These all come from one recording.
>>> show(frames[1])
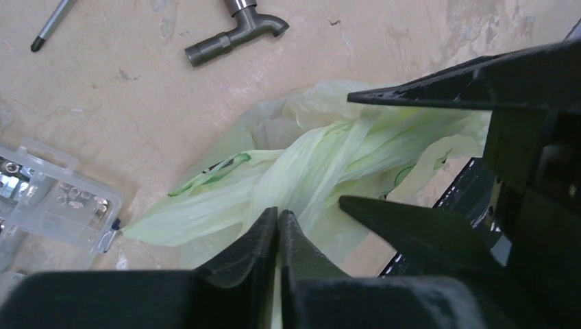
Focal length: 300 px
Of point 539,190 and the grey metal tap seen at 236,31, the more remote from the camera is the grey metal tap seen at 236,31.
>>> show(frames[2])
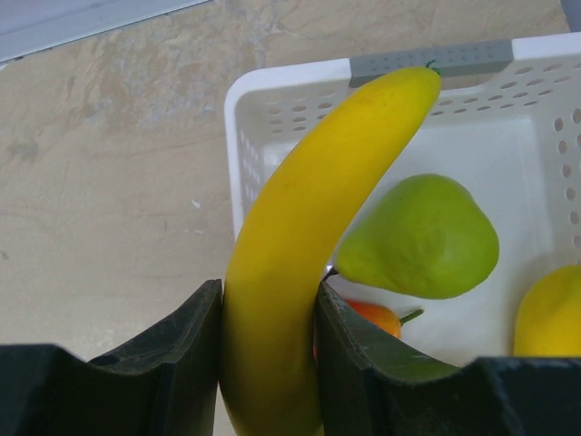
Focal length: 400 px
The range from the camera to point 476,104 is 25 cm.
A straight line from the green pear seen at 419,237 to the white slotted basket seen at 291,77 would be 11 cm long.
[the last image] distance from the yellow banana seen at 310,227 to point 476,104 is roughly 19 cm
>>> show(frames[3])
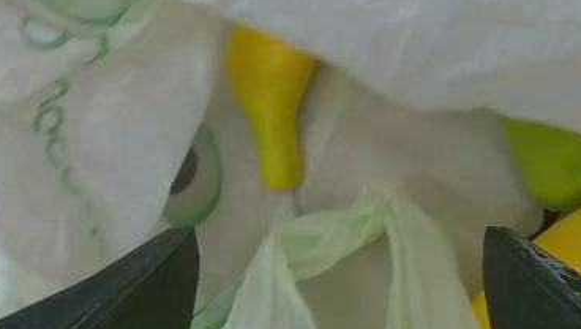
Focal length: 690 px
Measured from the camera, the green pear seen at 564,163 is 21 cm away.
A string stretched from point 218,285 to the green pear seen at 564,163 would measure 13 cm.
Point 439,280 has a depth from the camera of 21 cm.
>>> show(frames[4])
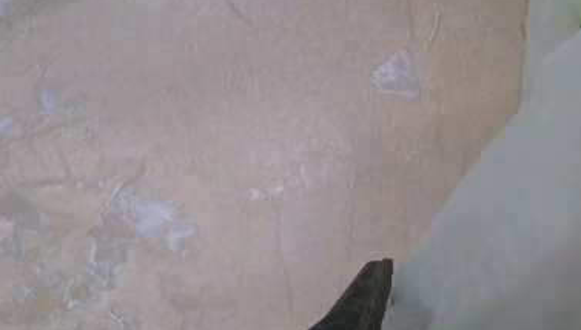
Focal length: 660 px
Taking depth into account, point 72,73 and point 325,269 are 12 cm apart.
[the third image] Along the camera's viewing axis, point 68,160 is 19 cm out.
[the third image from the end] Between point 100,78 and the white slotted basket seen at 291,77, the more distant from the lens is point 100,78.
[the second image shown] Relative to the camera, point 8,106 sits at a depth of 28 cm.
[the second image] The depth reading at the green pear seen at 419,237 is 21 cm.
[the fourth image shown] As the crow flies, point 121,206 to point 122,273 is 3 cm.
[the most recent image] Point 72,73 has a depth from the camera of 25 cm.
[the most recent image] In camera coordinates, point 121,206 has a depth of 27 cm.
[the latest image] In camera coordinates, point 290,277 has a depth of 27 cm.
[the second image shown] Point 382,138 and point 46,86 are 28 cm apart.
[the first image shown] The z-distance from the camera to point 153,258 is 30 cm.
